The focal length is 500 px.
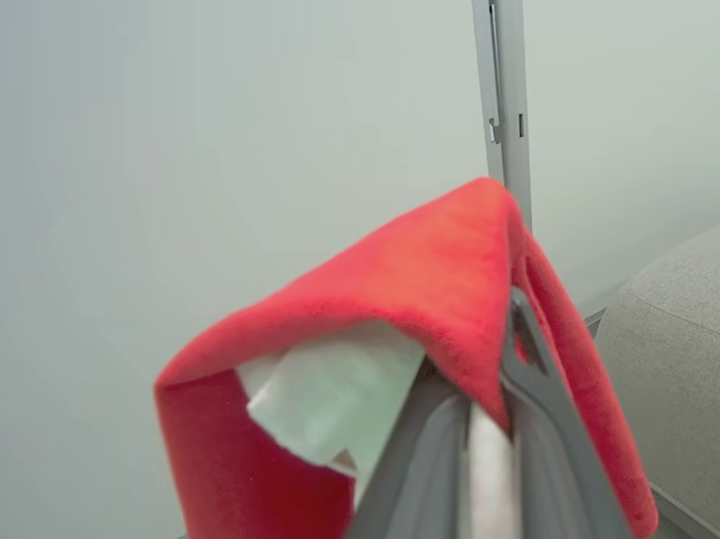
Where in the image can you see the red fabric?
(391, 312)

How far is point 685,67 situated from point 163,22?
0.817 meters

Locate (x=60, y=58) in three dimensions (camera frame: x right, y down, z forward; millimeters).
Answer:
(-246, -176, 468)

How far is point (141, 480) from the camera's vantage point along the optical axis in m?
0.607

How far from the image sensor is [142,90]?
1.636 ft

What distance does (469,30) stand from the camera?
0.612 metres

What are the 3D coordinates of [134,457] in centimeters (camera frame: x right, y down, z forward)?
(-24.1, 20.6, 59.6)

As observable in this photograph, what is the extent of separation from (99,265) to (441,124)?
0.407 m

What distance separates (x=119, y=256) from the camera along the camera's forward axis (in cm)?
53.2

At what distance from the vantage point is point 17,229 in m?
0.493

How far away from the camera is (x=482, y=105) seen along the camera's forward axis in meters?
0.651

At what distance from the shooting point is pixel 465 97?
2.091ft

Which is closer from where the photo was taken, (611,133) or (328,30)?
(328,30)

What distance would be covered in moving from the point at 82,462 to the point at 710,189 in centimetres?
114.7

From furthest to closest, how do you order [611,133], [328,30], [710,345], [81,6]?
[611,133], [328,30], [81,6], [710,345]

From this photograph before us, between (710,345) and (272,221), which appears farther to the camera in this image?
(272,221)

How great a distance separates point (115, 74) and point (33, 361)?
0.277 meters

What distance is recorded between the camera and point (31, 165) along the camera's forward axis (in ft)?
1.584
